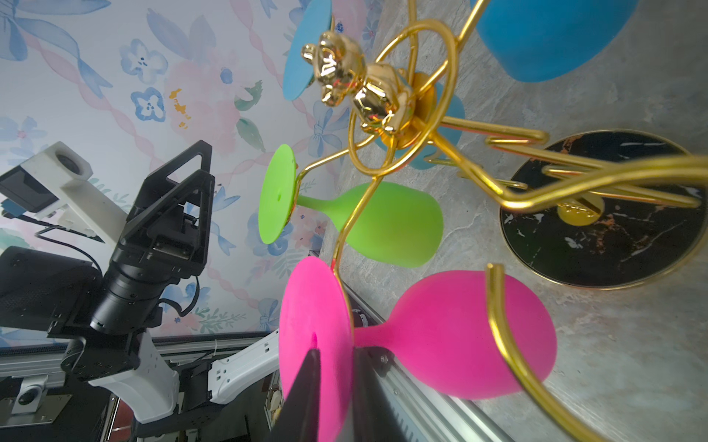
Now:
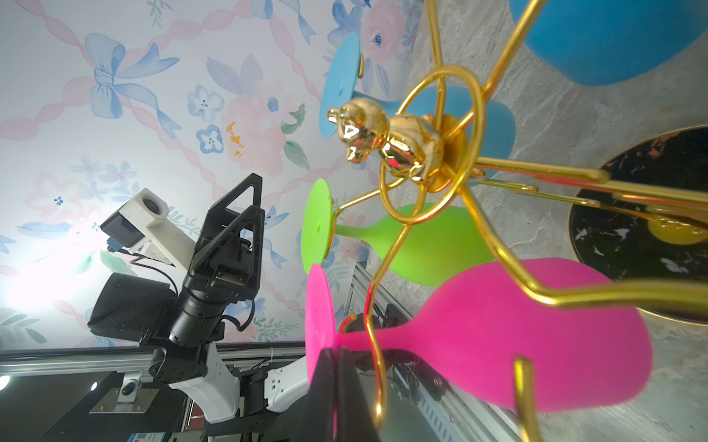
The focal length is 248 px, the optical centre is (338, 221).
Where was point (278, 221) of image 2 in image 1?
[227, 204]
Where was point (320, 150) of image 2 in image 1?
[277, 132]
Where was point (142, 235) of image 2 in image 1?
[54, 198]
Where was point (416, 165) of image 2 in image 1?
[390, 114]
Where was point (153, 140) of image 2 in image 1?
[73, 95]
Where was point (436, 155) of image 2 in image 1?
[408, 109]
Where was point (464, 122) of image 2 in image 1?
[436, 75]
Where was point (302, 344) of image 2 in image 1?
[251, 335]
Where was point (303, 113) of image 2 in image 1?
[260, 90]
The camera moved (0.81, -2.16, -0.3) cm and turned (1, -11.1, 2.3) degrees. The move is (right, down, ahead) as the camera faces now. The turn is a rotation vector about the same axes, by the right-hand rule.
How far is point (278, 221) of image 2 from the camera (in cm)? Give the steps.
Match in image 1: (227, 204)
Lens distortion: small
With the camera's turn undone = (227, 204) rotated by (-1, 11.1, -2.3) degrees = (280, 213)
Parallax in y = 213 - 221 = -8 px, too small to triangulate
Estimated depth: about 66.6 cm
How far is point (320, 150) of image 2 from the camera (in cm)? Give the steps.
Match in image 1: (277, 132)
Lens distortion: small
With the camera's turn undone = (277, 132) rotated by (-1, 11.1, -2.3) degrees = (323, 141)
Parallax in y = 141 - 150 = -9 px, too small to triangulate
Estimated depth: about 66.5 cm
